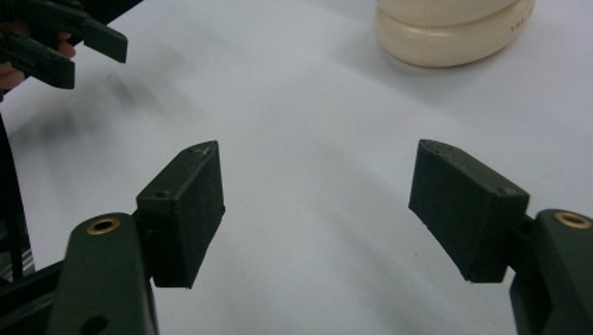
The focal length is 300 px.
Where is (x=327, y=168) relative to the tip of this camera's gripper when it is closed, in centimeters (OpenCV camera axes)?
(1.2, -0.8, 8.2)

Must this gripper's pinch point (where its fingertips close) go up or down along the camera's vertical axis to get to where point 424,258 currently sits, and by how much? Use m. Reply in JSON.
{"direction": "down", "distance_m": 0.036}

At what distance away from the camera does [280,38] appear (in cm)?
29.7

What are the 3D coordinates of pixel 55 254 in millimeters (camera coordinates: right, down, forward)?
(-183, 66, 229)

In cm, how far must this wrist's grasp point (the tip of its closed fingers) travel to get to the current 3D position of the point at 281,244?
7.4

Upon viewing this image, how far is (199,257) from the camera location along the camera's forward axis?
0.084m

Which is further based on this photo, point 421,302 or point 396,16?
point 396,16

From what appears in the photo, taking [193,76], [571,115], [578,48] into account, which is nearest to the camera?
[571,115]

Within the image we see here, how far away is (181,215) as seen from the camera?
0.072 m

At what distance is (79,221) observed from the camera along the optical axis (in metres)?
0.241

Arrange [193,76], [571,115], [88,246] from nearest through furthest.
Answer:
[88,246]
[571,115]
[193,76]

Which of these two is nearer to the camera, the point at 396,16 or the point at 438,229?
the point at 438,229

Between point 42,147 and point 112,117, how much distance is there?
90 millimetres

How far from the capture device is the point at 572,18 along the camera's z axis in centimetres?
20.4

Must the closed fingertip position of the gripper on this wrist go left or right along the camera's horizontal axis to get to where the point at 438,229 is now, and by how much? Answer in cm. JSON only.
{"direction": "right", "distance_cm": 3.6}

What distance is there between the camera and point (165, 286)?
0.255 feet

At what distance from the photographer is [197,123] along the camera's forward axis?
0.263 m

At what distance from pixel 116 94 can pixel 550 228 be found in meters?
0.388

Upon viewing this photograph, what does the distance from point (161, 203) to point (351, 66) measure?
20.9cm

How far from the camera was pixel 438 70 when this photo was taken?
213mm

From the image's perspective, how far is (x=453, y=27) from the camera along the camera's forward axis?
18.5cm

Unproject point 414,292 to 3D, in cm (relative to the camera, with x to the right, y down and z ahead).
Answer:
(5.5, 5.8, 14.0)

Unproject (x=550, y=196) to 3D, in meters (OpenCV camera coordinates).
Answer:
(0.124, 0.014, 0.146)

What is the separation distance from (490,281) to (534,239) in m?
0.018

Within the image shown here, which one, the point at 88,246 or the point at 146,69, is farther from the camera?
the point at 146,69

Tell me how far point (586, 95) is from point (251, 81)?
0.757 feet

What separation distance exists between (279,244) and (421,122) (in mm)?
118
